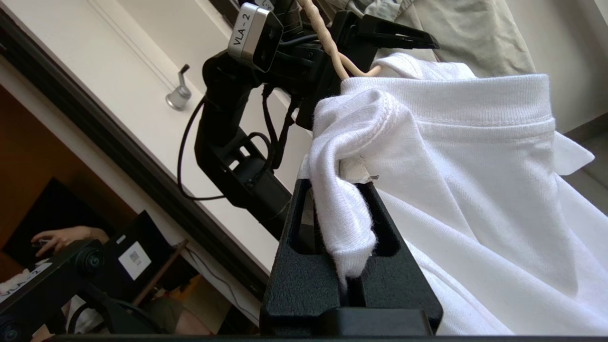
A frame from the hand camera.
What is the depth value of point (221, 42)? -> That's 1.725 meters.
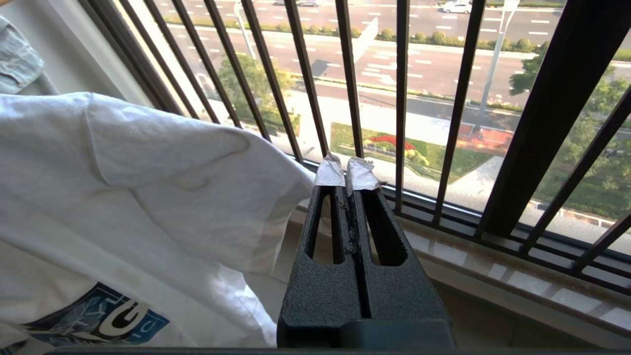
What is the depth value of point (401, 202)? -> That's 1.043 meters.
